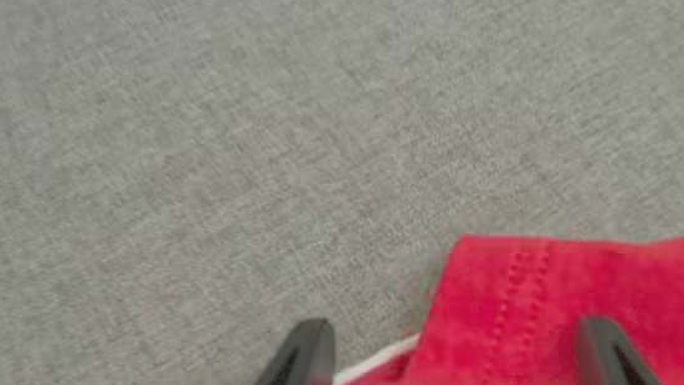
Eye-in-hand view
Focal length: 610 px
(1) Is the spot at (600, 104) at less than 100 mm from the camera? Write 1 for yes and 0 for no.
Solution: 0
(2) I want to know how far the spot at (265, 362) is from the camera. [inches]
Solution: The depth is 4.6 in.
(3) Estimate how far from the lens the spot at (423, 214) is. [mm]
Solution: Close to 131 mm.
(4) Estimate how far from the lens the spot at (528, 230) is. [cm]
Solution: Roughly 12.7 cm from the viewpoint.
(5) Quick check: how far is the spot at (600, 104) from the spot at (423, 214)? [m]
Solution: Somewhere around 0.054 m.
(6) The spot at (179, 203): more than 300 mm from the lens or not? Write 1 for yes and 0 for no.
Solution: 0
